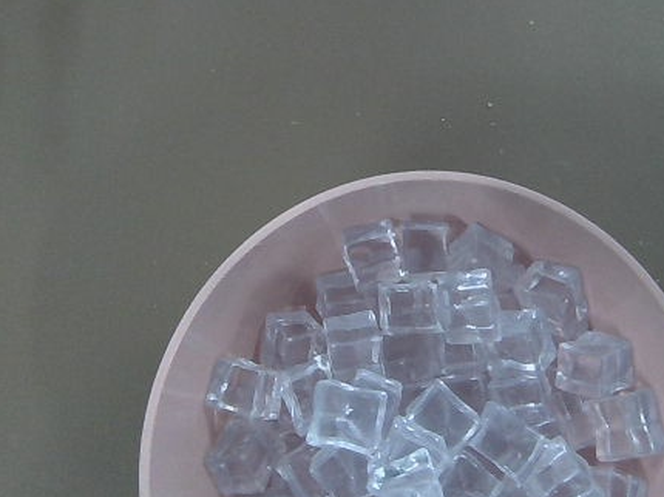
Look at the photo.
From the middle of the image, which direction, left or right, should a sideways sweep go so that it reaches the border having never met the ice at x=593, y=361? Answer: left
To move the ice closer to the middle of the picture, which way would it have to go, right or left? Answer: left
